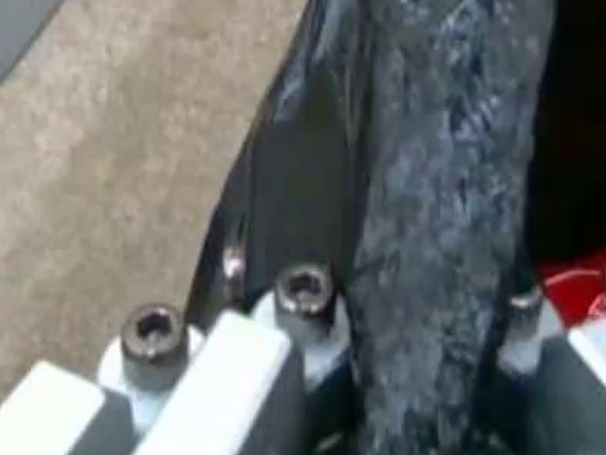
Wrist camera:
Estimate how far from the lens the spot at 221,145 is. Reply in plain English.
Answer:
Close to 544 mm.
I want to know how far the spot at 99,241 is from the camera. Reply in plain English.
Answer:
504 mm, roughly.
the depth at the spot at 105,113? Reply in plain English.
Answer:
Depth: 549 mm.
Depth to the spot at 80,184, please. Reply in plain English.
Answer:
I'd estimate 521 mm.
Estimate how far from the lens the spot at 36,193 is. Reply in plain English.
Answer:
Close to 515 mm.
